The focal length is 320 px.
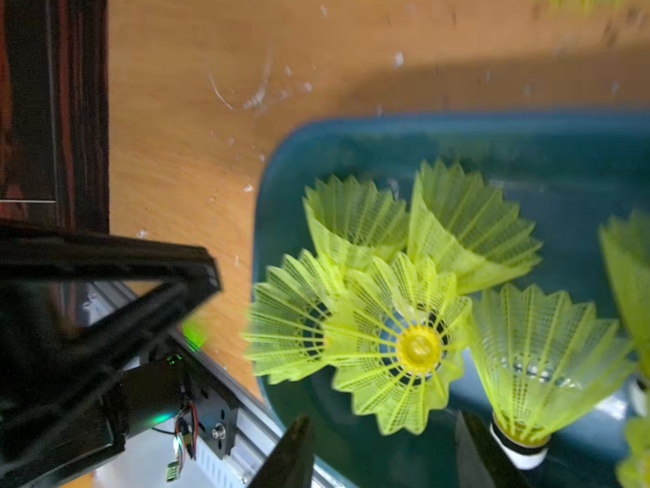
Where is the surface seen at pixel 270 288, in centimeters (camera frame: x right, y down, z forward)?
(-2.9, 2.3, 18.1)

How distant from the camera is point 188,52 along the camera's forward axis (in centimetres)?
34.7

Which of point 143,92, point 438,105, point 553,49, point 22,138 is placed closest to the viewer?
point 553,49

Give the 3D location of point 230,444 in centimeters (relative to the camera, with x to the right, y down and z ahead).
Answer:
(-9.4, 19.3, 33.8)

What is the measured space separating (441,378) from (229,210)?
251mm

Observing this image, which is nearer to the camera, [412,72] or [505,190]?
[505,190]

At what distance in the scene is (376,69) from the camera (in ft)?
0.660

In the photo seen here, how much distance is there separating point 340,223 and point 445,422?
0.128 m

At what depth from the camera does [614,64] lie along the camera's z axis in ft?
0.397

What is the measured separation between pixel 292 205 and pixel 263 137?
4.64 inches

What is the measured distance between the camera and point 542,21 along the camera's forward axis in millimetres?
138

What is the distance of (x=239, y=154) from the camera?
0.995 ft

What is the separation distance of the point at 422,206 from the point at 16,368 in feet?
0.475

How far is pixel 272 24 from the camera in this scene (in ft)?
0.860

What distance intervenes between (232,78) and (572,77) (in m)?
0.266

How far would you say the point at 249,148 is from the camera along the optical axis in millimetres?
292

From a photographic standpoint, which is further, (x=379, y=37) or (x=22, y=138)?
(x=22, y=138)

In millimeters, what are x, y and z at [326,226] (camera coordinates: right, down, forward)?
(2, -8, 167)

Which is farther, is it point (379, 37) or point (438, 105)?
point (379, 37)

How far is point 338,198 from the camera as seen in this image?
179 millimetres

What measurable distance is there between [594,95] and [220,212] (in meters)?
0.301

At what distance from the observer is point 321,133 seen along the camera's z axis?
16.0 centimetres

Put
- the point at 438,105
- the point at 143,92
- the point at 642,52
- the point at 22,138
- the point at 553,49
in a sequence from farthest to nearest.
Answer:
the point at 22,138 > the point at 143,92 > the point at 438,105 > the point at 553,49 > the point at 642,52
